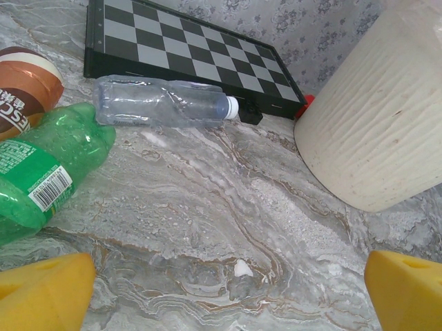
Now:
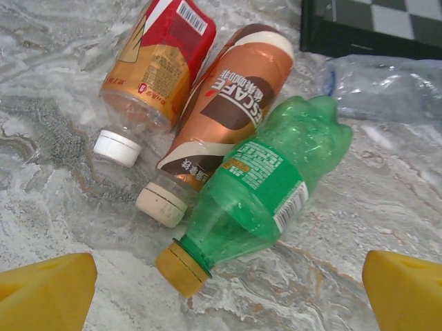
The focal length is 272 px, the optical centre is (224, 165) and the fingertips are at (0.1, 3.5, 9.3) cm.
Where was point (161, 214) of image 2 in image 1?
out of view
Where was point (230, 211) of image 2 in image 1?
out of view
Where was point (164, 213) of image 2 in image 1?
out of view
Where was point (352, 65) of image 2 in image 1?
[111, 81]
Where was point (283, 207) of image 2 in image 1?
[39, 186]
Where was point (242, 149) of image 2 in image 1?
out of view
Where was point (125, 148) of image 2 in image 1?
out of view
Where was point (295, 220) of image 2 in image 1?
[79, 210]
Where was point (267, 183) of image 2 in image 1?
[19, 168]
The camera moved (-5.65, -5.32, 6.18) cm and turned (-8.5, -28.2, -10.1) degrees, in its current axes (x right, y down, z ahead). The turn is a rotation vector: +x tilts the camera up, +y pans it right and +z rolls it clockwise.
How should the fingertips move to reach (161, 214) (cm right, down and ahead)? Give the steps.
Same point in image 1: out of view, so can't triangulate
Depth ≈ 16.9 cm
Right of the camera = (x − centre x) × depth ÷ focal length = (161 − 224) × 16.9 ÷ 272 = -3.9 cm
Down from the camera = (y − centre y) × depth ÷ focal length = (214 − 165) × 16.9 ÷ 272 = 3.0 cm
Offset = (right, down, depth) − fingertips = (-3.9, 3.0, 16.9) − (0.1, 3.5, 9.3) = (-4.0, -0.5, 7.6) cm
Between the fingers? no
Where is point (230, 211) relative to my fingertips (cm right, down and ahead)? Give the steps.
Same point in image 1: out of view, so can't triangulate
Depth ≈ 15.1 cm
Right of the camera = (x − centre x) × depth ÷ focal length = (230 − 224) × 15.1 ÷ 272 = 0.3 cm
Down from the camera = (y − centre y) × depth ÷ focal length = (211 − 165) × 15.1 ÷ 272 = 2.6 cm
Offset = (right, down, depth) − fingertips = (0.3, 2.6, 15.1) − (0.1, 3.5, 9.3) = (0.2, -0.9, 5.8) cm
Between the fingers? no
